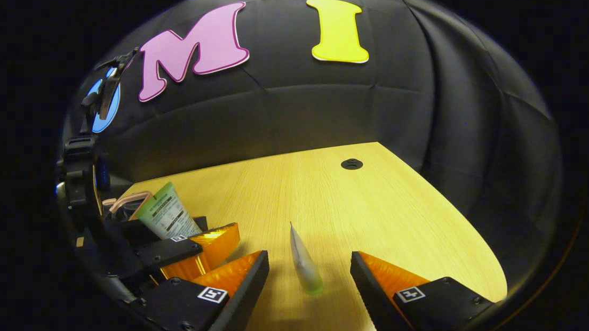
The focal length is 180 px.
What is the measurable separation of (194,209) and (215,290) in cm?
34.2

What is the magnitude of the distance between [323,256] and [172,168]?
0.626 metres

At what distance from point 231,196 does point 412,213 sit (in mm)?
368

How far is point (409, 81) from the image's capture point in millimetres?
400

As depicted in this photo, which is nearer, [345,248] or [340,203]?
[345,248]

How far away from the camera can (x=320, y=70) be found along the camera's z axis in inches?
15.14

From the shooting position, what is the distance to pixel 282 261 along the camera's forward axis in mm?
194

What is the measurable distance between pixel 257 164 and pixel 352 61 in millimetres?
435

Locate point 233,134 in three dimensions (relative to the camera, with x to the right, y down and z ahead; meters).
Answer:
(-0.179, -0.107, 0.478)

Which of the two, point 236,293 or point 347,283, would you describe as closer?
point 236,293

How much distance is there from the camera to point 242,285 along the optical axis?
0.256 feet

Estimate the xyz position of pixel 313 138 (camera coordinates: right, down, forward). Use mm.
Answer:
(56, -93, 506)

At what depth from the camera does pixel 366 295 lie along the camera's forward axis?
0.246 ft

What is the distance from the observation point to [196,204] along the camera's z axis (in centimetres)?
36.0

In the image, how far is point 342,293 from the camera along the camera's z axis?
0.135m

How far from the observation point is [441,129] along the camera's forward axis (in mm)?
441

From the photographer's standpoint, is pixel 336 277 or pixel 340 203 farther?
pixel 340 203
